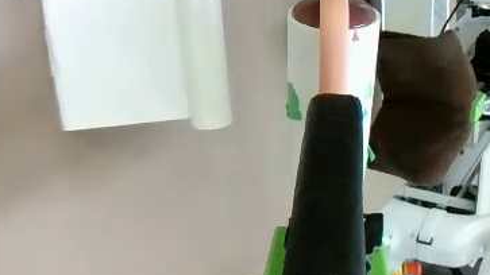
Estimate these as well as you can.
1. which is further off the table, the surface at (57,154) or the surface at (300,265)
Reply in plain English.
It's the surface at (300,265).
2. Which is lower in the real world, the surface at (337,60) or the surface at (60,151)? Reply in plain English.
The surface at (60,151) is lower.
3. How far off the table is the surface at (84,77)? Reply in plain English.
It's 1.9 centimetres up.
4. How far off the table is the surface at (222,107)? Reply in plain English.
Its height is 9.0 centimetres.
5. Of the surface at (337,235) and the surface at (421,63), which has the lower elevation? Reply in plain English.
It's the surface at (421,63).
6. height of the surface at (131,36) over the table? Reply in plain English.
Its height is 4.4 centimetres.
